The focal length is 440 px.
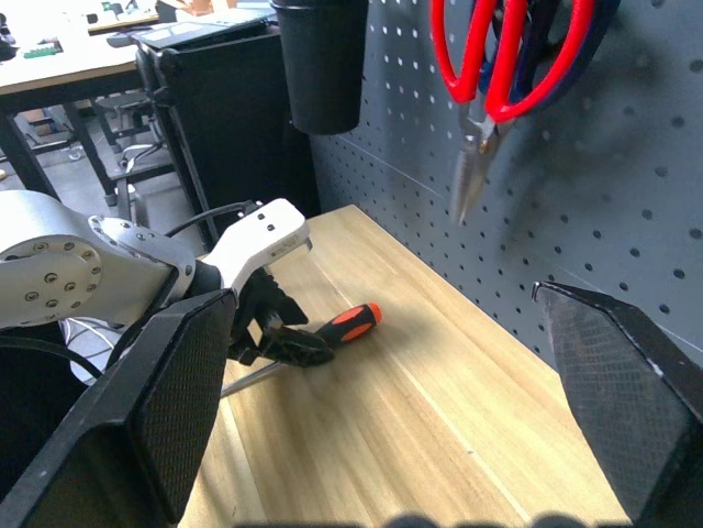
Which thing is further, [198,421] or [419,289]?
[419,289]

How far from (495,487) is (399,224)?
302 mm

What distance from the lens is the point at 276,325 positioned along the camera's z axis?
33.4 cm

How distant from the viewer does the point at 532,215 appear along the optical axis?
30.6cm

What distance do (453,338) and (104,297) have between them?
0.915 ft

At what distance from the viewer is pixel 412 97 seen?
39.1 cm

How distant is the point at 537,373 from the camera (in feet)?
1.14

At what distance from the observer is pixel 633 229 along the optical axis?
24.1cm

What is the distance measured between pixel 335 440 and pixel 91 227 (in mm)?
222

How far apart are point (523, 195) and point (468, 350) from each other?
14.3 cm

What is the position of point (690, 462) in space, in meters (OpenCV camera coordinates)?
(0.049, 0.028, 0.060)

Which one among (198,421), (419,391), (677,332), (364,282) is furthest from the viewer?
(364,282)

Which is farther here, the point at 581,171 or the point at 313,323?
the point at 313,323

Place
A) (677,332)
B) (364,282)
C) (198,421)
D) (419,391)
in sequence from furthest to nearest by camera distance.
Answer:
(364,282), (419,391), (677,332), (198,421)

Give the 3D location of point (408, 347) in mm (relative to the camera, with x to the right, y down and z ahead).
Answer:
(56, 75, 389)

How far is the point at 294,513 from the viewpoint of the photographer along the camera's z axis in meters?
0.29

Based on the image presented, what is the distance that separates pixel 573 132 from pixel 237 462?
0.32 meters

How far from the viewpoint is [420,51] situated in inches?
13.91

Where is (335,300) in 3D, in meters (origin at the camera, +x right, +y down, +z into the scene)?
(-0.010, 0.039, 0.454)

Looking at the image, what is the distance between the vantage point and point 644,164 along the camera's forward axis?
222 millimetres

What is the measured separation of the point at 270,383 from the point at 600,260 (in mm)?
273

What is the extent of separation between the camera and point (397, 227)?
515 millimetres

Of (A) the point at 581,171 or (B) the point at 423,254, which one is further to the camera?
(B) the point at 423,254
